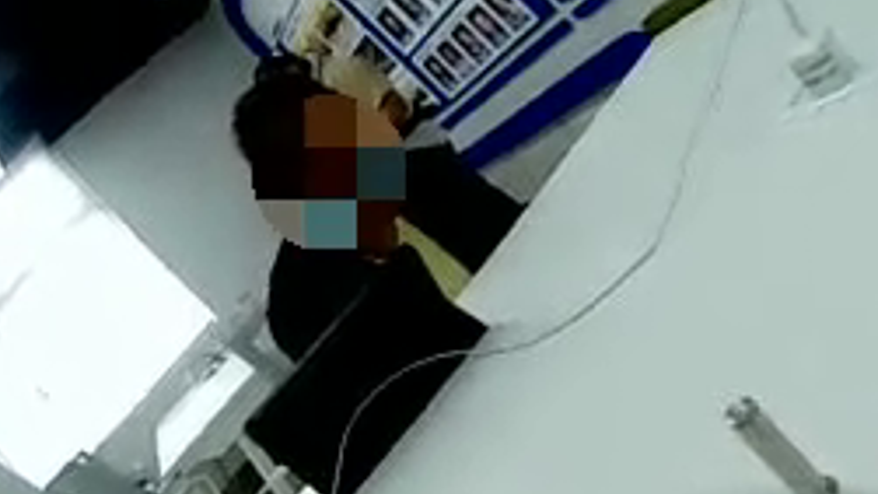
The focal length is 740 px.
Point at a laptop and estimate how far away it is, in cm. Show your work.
Location: (400, 324)
Edge pixels: (291, 469), (439, 296)
Span in pixels = √((439 − 291)² + (469 − 296)²) = 228 px
Actual span ≈ 21.4 cm
Depth = focal length × actual span ÷ span in pixels = 740 × 21.4 ÷ 228 = 69.5 cm
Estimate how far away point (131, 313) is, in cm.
444.5
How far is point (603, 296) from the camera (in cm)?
54.6
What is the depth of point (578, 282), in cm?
61.2
